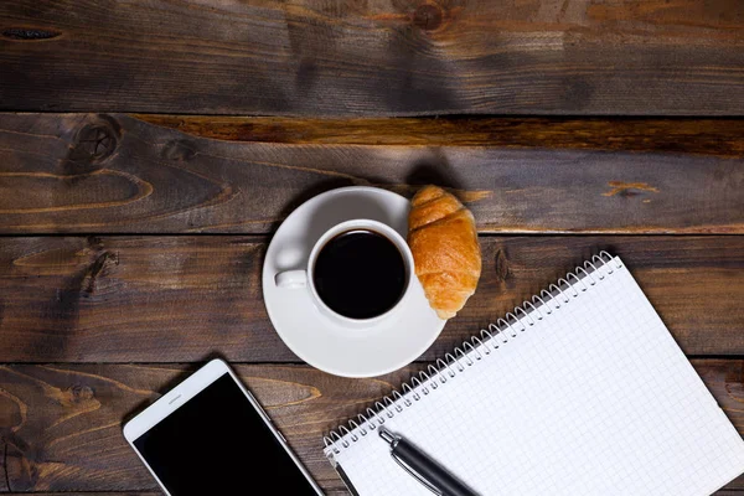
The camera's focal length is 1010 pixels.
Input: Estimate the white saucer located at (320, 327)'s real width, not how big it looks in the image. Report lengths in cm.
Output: 11.5
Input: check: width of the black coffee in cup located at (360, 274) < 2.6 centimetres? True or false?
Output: False.
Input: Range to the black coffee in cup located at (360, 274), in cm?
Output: 60.4
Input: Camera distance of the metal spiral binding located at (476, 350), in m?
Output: 0.641
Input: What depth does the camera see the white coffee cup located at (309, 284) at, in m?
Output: 0.596
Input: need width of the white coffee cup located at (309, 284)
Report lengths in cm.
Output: 6.3
